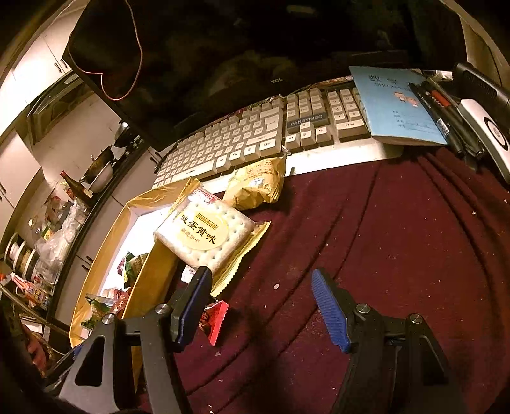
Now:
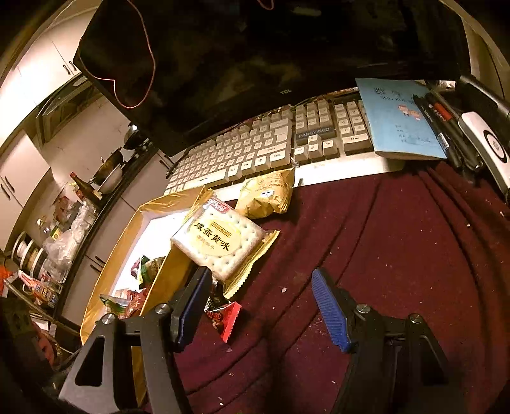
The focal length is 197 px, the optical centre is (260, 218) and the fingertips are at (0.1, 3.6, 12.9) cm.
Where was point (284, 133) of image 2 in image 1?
[274, 121]
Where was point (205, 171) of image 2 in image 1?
[193, 163]
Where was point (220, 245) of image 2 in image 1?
[205, 238]
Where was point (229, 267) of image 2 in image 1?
[215, 261]
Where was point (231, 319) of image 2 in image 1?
[219, 320]
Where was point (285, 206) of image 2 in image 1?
[275, 194]
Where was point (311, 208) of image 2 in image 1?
[304, 197]
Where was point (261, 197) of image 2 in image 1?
[250, 186]
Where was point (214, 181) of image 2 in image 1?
[202, 173]
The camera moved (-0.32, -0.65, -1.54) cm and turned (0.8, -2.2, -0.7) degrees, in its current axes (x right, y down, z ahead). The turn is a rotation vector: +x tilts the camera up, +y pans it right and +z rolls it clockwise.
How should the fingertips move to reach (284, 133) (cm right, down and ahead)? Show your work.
Same point in image 1: (274, 121)
Lens distortion: small
Corrected for the turn = (274, 121) rotated by (-0.8, 2.2, 0.7) degrees = (283, 124)
Shift in y = 124 - 133 = -9 px, too small to triangulate
Estimated depth ≈ 26.8 cm
Right of the camera ≈ 3.5 cm
Down from the camera ≈ -12.6 cm
From the fingertips = (right, down, depth) - fingertips = (3.5, -12.6, 26.8) - (0.1, 3.6, 12.9) = (3.4, -16.2, 13.9) cm
If I closed now, would that point be between the fingertips? no
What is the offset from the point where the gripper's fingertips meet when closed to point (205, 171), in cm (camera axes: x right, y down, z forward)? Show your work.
Same point in image 1: (193, 163)
Lens distortion: small
Corrected for the turn = (193, 163) rotated by (-0.8, 2.2, 0.7) degrees = (202, 166)
Shift in y = 166 - 171 = -5 px, too small to triangulate
Estimated depth ≈ 33.2 cm
Right of the camera ≈ -9.7 cm
Down from the camera ≈ -8.4 cm
From the fingertips = (right, down, depth) - fingertips = (-9.7, -8.4, 33.2) - (0.1, 3.6, 12.9) = (-9.8, -12.0, 20.3) cm
If I closed now, would that point be between the fingertips? no
